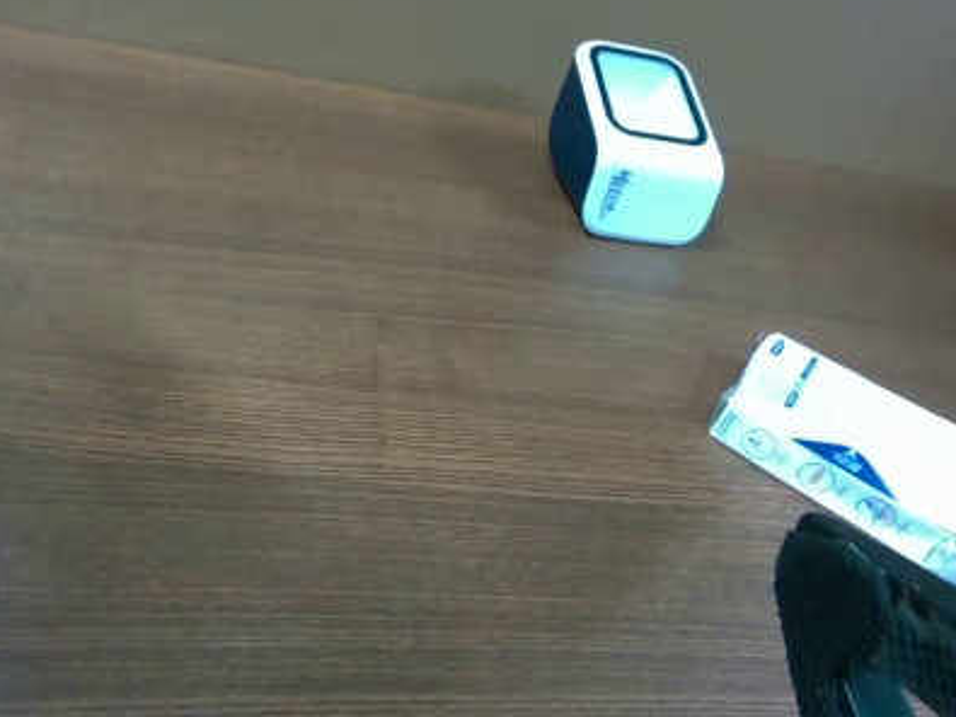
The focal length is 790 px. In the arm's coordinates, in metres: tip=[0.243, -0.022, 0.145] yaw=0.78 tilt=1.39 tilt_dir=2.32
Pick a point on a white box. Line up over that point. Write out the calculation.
White box: at (865, 451)
Going straight down, the gripper lands: below the image
Error right in the image ≈ 0.253 m
Error up in the image ≈ 0.182 m
Image right, in the arm's axes = (cos(yaw), sin(yaw)) = (cos(0.78), sin(0.78)) = (0.711, 0.703)
Image up, in the arm's axes = (-sin(yaw), cos(yaw)) = (-0.703, 0.711)
Move = error right * image right + error up * image up = 0.253 * (0.711, 0.703) + 0.182 * (-0.703, 0.711) = (0.052, 0.307) m
New position = tip + move = (0.243, -0.022) + (0.052, 0.307) = (0.295, 0.285) m
Length of the move = sqrt(0.052^2 + 0.307^2) = 0.311 m
Lined up already (within 0.02 m)? 0.311 >= 0.02, so no
